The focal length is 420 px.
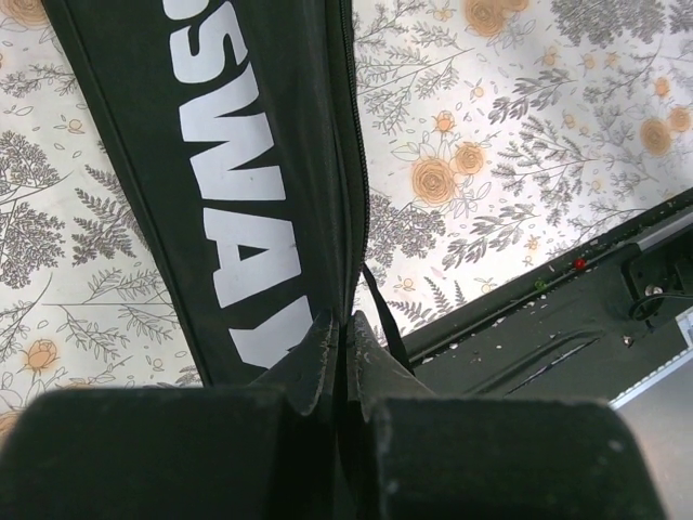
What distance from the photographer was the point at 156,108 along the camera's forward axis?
294 millimetres

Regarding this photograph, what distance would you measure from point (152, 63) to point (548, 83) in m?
0.349

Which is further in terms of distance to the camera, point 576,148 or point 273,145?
point 576,148

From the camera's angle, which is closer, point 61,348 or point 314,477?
point 314,477

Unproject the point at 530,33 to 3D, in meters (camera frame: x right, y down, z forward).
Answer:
(0.174, -0.221, 0.401)

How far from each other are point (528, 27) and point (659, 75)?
161 millimetres

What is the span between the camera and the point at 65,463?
31mm

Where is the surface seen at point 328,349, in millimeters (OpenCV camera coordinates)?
(-5, 21, 105)

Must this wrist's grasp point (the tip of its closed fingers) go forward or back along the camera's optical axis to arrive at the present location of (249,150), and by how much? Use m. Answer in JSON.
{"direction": "forward", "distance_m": 0.137}

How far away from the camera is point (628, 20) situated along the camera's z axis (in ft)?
1.421

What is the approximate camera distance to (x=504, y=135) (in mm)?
385

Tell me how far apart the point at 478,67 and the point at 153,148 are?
0.288 meters

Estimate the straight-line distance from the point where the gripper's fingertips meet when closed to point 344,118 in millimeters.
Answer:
72

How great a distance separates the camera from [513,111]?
1.277ft

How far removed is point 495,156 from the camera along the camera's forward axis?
381 millimetres

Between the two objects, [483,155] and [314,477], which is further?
[483,155]

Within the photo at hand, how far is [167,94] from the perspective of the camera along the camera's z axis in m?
0.293

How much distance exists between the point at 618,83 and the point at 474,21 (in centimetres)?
16.8

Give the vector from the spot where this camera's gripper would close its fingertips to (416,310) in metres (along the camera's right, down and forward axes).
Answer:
(0.058, 0.019, 0.201)

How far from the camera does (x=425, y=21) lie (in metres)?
0.373

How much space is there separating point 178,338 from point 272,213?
0.114 metres

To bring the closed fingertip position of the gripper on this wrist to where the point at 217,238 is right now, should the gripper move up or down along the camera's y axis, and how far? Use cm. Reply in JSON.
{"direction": "up", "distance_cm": 3.7}

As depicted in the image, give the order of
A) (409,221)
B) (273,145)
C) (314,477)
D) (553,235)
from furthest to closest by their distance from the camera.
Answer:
(553,235) > (409,221) > (273,145) > (314,477)

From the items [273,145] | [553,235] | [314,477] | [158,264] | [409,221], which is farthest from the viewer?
[553,235]

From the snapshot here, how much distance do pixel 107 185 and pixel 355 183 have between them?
0.753 ft

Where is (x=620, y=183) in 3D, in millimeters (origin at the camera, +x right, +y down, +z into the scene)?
(271, -80, 415)

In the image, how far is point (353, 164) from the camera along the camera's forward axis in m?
0.152
